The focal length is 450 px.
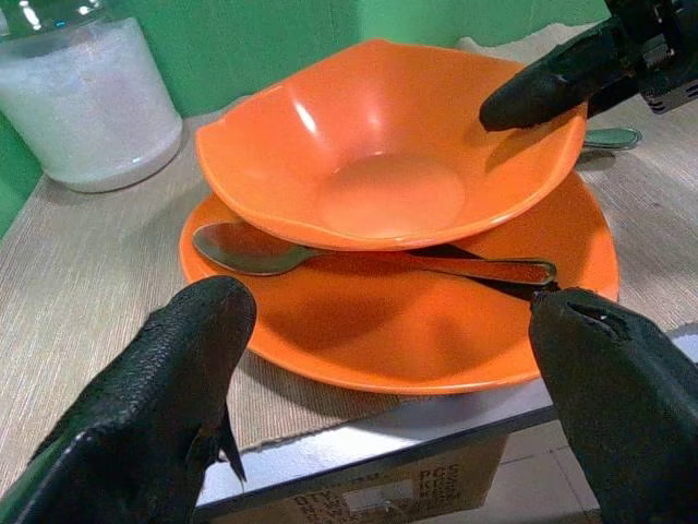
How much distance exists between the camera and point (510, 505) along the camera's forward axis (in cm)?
71.6

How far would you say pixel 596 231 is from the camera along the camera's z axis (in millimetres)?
214

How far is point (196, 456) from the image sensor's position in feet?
0.234

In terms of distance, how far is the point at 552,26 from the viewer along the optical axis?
41.1cm

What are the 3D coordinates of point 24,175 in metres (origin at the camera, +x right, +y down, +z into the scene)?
(-0.245, -0.065, 0.330)

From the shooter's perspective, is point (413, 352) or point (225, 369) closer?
point (225, 369)

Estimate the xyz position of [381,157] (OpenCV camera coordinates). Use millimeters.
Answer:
(18, -66, 284)

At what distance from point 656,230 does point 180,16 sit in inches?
14.34

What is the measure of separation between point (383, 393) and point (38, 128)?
0.938ft

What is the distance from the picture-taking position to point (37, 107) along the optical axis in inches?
11.14

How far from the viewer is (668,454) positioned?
60 millimetres

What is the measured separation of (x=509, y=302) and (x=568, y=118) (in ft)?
0.287

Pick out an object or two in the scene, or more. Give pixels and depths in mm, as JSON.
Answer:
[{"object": "metal spoon", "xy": [274, 253], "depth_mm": 234}]

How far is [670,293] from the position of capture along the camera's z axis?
0.653ft

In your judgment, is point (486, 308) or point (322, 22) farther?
point (322, 22)

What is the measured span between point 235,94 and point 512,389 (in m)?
0.348

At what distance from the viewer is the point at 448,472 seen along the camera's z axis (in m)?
0.588

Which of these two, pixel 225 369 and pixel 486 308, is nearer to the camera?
pixel 225 369
